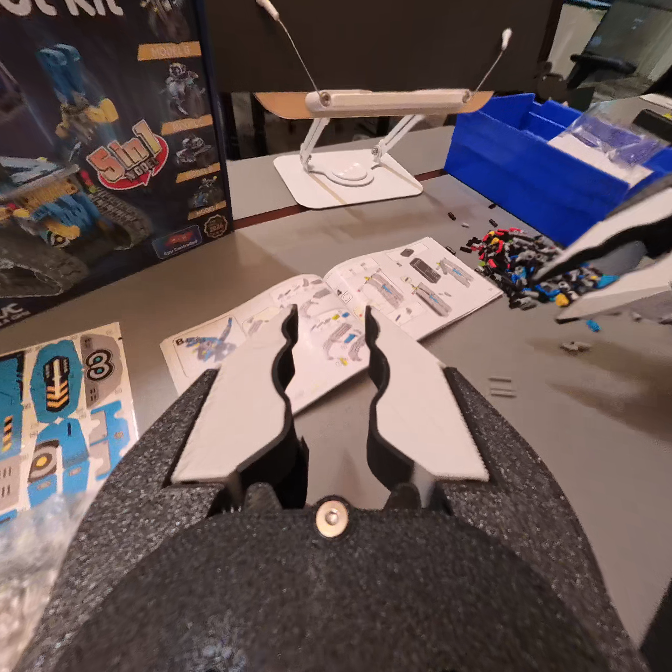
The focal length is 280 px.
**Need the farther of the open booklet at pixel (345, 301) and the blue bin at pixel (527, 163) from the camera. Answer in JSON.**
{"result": "blue bin"}

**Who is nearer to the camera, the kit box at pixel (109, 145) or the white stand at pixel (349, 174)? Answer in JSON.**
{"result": "kit box"}

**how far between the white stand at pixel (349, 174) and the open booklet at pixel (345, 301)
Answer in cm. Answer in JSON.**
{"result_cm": 28}

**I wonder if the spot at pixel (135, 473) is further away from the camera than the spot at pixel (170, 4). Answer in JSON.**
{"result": false}

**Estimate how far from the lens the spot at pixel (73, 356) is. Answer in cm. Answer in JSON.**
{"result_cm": 25}

